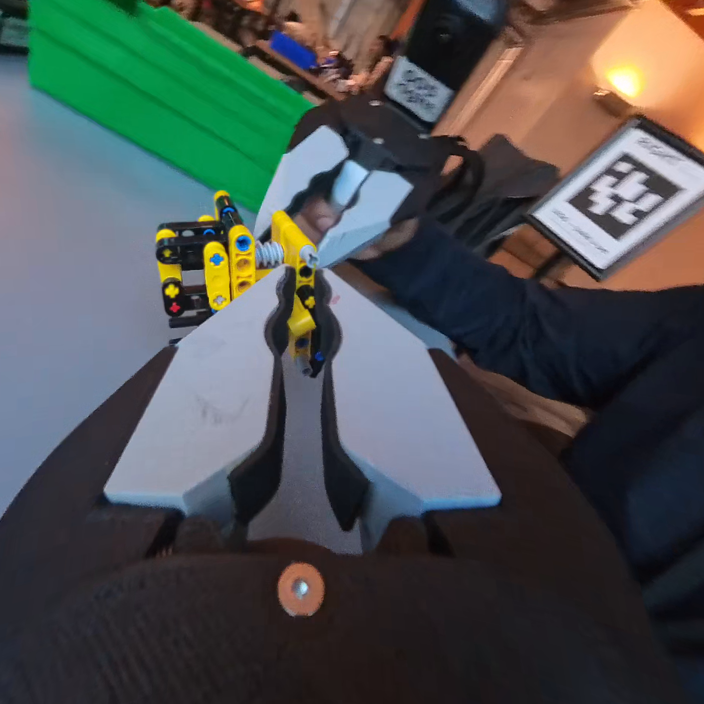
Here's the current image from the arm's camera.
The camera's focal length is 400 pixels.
Work out how far the spot at pixel (x=64, y=361) is from the camera's viewpoint.
(A) 17.8 cm
(B) 9.8 cm
Answer:
A
Is the separation between the spot at pixel (x=149, y=344) and the camera under 50 cm?
(A) Yes
(B) No
Answer:
A
Along the viewing direction, how far away is the spot at pixel (x=114, y=524)?
(A) 6.0 cm
(B) 3.1 cm
Answer:
A
In this photo, does the spot at pixel (x=225, y=366) lie less than 20 cm from the point the shot was taken from?
(A) Yes
(B) No
Answer:
A
Depth-wise, how much farther is the spot at pixel (x=574, y=85) than the spot at pixel (x=583, y=678)?
(A) 321.4 cm
(B) 483.3 cm
(C) 213.7 cm
(D) 142.1 cm
Answer:
B
Determine whether the spot at pixel (x=572, y=447) is positioned at a distance of less than 26 cm from the camera.
(A) No
(B) Yes
Answer:
A
